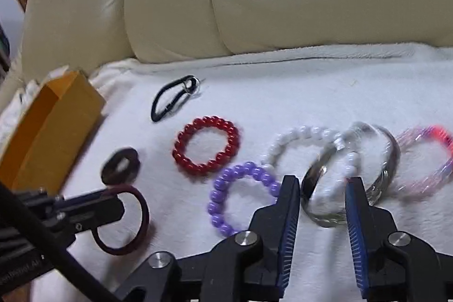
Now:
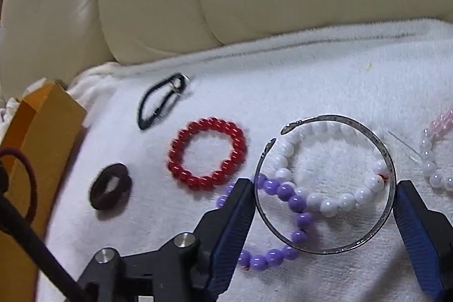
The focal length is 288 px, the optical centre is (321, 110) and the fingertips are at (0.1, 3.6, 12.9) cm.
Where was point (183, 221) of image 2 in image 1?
[179, 199]
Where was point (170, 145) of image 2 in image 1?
[176, 136]
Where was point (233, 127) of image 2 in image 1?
[231, 125]
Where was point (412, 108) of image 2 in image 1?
[383, 122]
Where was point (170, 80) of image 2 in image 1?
[183, 81]
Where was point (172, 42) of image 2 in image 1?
[188, 47]
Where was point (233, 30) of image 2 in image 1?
[241, 42]
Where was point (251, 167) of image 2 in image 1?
[241, 160]
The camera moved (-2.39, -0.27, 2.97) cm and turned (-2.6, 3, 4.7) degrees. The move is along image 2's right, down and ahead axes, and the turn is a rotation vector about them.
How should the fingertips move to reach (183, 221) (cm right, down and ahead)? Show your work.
In image 1: (179, 199)
Lens distortion: large, but it has little effect on this depth
Without the rotation = (179, 199) rotated by (2.6, -3, -4.7) degrees = (169, 199)
Disparity in y = 199 - 221 = -22 px
Pixels from centre = 199 - 110 = 89 px
Depth = (focal length * move down - pixels from centre * move ahead) / disparity = (288 * (-0.27) - 89 * 2.97) / (-22) = (-77.76 - 264.33) / (-22) = -342.09 / (-22) = 15.5 cm
Right of the camera ≈ -8.6 cm
Down from the camera ≈ 6.9 cm
From the fingertips = (right, down, depth) - fingertips = (-8.6, 6.9, 15.5) - (0.1, 3.6, 12.9) = (-8.7, 3.3, 2.6) cm
Between the fingers? no
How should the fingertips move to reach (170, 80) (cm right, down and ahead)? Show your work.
In image 1: (183, 81)
Lens distortion: too large to triangulate
Depth by eye ≈ 24.1 cm
Right of the camera ≈ -14.1 cm
Down from the camera ≈ -2.8 cm
From the fingertips = (right, down, depth) - fingertips = (-14.1, -2.8, 24.1) - (0.1, 3.6, 12.9) = (-14.2, -6.4, 11.2) cm
Between the fingers? no
